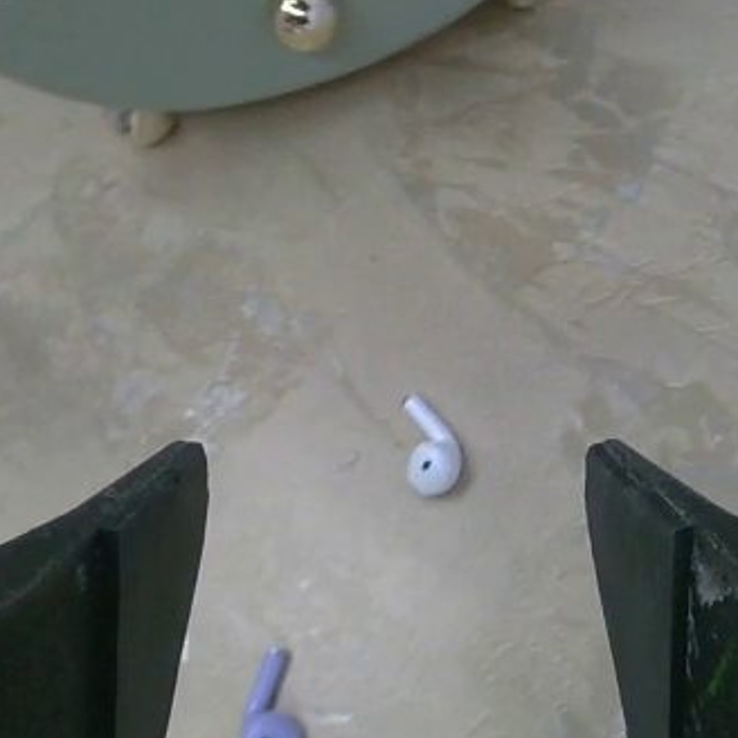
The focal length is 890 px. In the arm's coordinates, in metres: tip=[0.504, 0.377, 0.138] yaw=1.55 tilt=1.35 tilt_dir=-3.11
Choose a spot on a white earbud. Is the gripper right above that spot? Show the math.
White earbud: pixel (435, 466)
Spot straight below the gripper: (484, 594)
Offset right in the image ≈ -0.012 m
Offset up in the image ≈ 0.035 m
Image right, in the arm's axes = (cos(yaw), sin(yaw)) = (cos(1.55), sin(1.55)) = (0.021, 1.000)
Image up, in the arm's axes = (-sin(yaw), cos(yaw)) = (-1.000, 0.021)
Move = offset right * image right + offset up * image up = -0.012 * (0.021, 1.000) + 0.035 * (-1.000, 0.021) = (-0.035, -0.011) m
New position = tip + move = (0.504, 0.377) + (-0.035, -0.011) = (0.469, 0.366) m
Distance to move = sqrt((-0.035)^2 + (-0.011)^2) = 0.037 m
Lined up (within 0.02 m)? 0.037 >= 0.02, so no
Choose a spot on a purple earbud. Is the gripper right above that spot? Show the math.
Purple earbud: pixel (275, 734)
Spot straight below the gripper: (484, 594)
Offset right in the image ≈ -0.058 m
Offset up in the image ≈ -0.037 m
Image right, in the arm's axes = (cos(yaw), sin(yaw)) = (cos(1.55), sin(1.55)) = (0.021, 1.000)
Image up, in the arm's axes = (-sin(yaw), cos(yaw)) = (-1.000, 0.021)
Move = offset right * image right + offset up * image up = -0.058 * (0.021, 1.000) + (-0.037) * (-1.000, 0.021) = (0.036, -0.059) m
New position = tip + move = (0.504, 0.377) + (0.036, -0.059) = (0.540, 0.318) m
Distance to move = sqrt(0.036^2 + (-0.059)^2) = 0.069 m
Lined up (within 0.02 m)? 0.069 >= 0.02, so no
